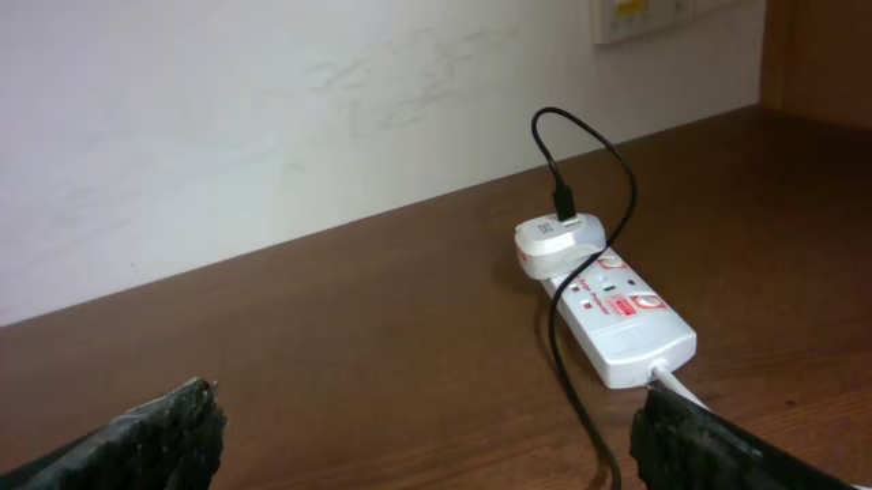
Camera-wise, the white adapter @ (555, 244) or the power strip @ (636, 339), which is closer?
the power strip
